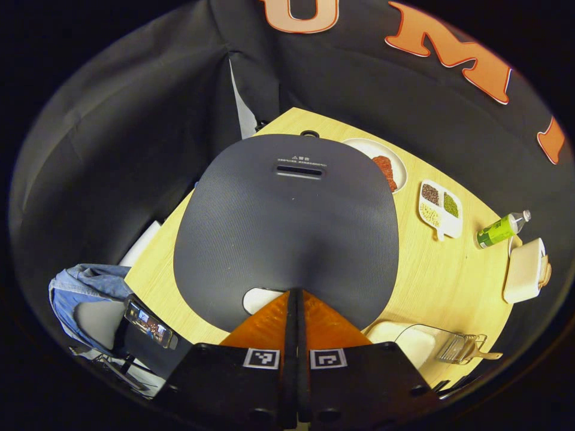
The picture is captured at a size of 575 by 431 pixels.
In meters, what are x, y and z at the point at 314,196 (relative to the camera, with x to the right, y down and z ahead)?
(0.024, -0.019, 0.171)

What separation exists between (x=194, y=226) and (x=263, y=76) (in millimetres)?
873

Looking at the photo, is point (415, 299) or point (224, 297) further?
point (415, 299)

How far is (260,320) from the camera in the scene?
0.097 metres

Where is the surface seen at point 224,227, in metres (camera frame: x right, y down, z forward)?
(-0.055, 0.012, 0.160)

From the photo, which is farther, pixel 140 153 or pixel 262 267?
pixel 140 153

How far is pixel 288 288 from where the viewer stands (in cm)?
14.3

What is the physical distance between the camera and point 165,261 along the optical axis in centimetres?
31.8

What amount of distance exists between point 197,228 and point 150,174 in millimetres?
763

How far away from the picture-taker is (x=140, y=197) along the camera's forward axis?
0.665m

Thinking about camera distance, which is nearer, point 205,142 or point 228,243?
point 228,243

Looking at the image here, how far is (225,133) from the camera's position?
3.467ft

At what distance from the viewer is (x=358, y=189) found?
0.575 feet

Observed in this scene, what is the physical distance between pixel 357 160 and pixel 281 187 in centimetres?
9.1

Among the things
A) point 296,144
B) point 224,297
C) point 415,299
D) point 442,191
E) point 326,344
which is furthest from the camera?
point 442,191

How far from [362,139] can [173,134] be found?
0.757 m

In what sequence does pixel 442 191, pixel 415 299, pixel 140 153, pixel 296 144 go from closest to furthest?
pixel 296 144
pixel 415 299
pixel 442 191
pixel 140 153

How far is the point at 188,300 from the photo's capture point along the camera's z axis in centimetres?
13.6

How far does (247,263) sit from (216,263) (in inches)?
1.05

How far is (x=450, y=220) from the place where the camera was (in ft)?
1.148

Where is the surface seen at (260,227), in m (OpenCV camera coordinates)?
(-0.023, 0.012, 0.161)

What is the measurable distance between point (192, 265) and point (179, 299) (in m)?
0.221

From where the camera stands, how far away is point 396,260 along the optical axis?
152mm
